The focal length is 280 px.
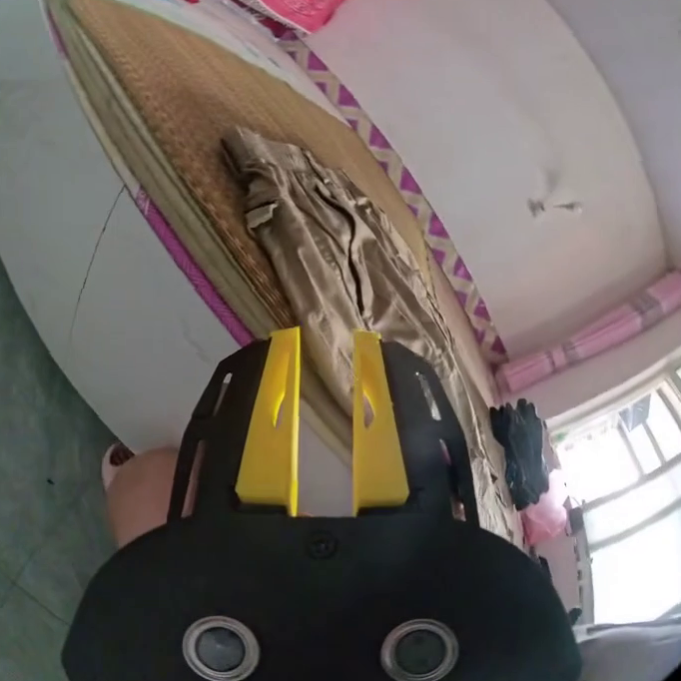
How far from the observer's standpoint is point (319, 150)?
2.659 ft

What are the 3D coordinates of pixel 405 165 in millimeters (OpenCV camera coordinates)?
(650, -1688, 2390)

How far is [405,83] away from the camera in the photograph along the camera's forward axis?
1928 millimetres

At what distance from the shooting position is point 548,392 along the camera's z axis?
2.60 metres

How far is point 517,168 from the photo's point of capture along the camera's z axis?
2.10 m

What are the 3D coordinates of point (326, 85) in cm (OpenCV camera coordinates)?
(-11.4, -246.3, 205.8)

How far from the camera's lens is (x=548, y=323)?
9.297 feet

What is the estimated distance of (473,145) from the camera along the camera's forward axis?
211.6 centimetres

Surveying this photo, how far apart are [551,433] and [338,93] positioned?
13.120 ft

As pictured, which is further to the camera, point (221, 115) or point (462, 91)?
point (462, 91)

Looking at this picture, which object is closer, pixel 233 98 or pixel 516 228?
pixel 233 98

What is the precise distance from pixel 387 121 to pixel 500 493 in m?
2.98

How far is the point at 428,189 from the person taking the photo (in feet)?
8.10

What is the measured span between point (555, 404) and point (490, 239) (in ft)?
6.13

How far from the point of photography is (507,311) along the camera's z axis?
9.618 ft

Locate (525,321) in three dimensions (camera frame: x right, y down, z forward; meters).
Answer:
(2.178, -0.212, 2.918)

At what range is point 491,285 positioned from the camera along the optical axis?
2829 millimetres

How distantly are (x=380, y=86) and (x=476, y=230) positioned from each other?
1709mm

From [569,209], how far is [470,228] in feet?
3.48

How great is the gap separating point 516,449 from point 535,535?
0.95m
